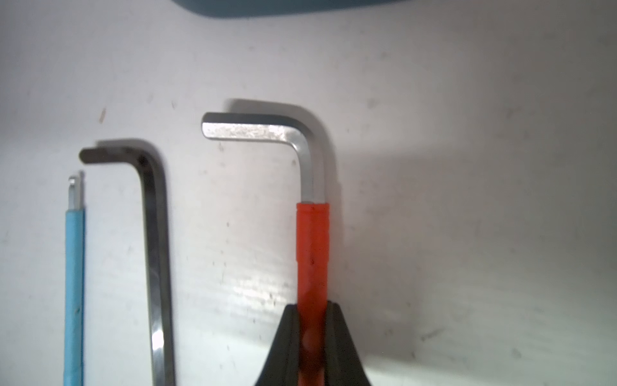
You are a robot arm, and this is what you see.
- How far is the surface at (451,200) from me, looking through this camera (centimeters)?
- 8.7 centimeters.
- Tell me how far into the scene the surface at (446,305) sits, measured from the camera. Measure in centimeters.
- 9.1 centimeters.
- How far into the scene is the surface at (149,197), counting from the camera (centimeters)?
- 10.4 centimeters.
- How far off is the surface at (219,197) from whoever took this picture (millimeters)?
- 103 millimeters.
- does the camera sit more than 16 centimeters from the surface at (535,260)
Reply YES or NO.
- NO.
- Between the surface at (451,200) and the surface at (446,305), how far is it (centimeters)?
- 4.1 centimeters.
